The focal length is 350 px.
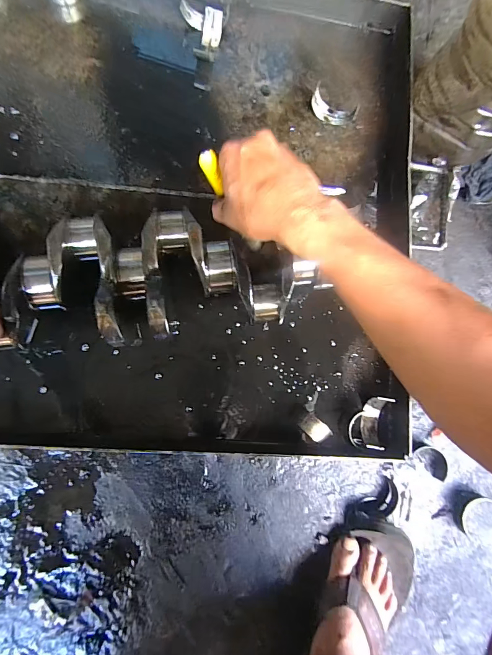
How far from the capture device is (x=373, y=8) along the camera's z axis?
1.818 feet

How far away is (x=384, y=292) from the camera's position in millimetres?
233

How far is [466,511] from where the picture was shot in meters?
0.512

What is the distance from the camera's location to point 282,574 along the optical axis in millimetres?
495

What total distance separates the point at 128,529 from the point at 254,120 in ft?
2.026

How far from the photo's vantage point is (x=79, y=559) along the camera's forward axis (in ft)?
1.532

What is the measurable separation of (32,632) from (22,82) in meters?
0.740

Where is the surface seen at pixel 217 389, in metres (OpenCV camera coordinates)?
(-0.040, 0.089, 0.497)

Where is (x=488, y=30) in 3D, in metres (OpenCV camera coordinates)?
(0.264, -0.324, 0.381)

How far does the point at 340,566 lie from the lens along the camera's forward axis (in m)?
0.475

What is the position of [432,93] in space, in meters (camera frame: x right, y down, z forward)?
(0.256, -0.322, 0.480)

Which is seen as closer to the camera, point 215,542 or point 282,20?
point 215,542

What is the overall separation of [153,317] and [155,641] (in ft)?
1.450

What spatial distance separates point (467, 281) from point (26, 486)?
722 millimetres

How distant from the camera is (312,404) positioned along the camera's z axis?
1.657 ft

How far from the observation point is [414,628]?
513 millimetres

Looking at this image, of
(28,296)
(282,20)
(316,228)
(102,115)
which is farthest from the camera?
(282,20)

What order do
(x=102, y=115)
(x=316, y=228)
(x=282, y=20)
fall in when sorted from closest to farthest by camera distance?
(x=316, y=228) < (x=102, y=115) < (x=282, y=20)

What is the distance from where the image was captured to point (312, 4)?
0.554m

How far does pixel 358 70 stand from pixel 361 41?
0.056 metres

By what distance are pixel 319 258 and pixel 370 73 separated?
1.651 feet

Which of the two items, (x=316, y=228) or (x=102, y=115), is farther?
(x=102, y=115)

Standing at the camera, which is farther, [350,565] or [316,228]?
[350,565]
